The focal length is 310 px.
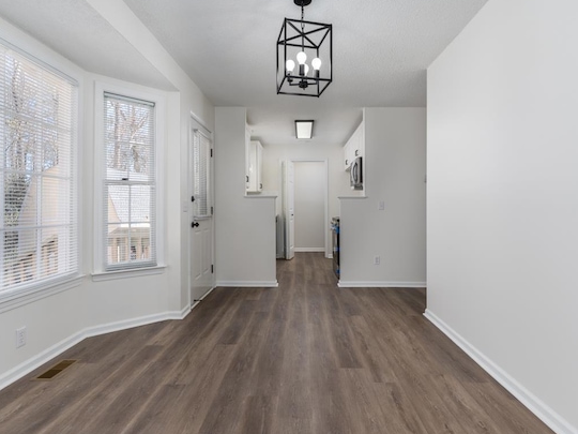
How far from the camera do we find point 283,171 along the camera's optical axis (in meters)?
6.69

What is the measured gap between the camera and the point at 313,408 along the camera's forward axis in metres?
1.71

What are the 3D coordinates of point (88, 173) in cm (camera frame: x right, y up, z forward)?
(-169, 37, 273)

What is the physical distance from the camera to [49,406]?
70.7 inches

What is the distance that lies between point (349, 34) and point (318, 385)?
8.52ft

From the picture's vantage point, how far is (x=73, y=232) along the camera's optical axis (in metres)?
2.61

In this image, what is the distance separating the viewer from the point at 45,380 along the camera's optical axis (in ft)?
6.76

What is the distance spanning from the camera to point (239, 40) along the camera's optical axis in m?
2.62

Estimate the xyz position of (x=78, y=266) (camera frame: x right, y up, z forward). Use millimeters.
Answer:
(-1722, -402, 2660)

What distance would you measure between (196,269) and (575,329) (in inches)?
130

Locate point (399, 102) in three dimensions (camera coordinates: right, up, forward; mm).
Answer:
(1462, 1507, 4041)

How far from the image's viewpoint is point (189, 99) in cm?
341

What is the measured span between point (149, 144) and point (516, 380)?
338cm

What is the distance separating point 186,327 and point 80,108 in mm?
2077

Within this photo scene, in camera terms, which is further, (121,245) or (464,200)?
(121,245)

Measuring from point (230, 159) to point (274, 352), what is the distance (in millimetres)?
2782

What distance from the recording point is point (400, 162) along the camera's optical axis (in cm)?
424

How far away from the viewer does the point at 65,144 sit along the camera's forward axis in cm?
253

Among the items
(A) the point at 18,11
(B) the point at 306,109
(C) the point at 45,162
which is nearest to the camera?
(A) the point at 18,11

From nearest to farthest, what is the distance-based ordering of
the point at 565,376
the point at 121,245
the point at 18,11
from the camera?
the point at 565,376
the point at 18,11
the point at 121,245

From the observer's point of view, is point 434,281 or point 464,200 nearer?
point 464,200

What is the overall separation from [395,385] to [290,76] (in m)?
2.08

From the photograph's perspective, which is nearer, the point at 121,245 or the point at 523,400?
the point at 523,400
